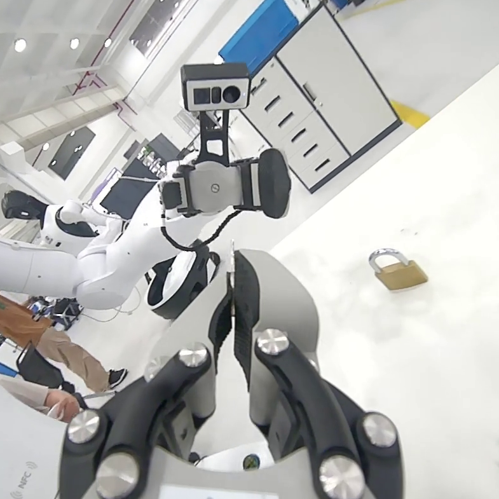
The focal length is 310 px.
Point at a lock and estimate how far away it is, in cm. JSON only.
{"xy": [396, 271], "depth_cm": 33.1}
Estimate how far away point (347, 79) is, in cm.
180.7
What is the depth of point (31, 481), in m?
0.326
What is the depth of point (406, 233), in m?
0.392
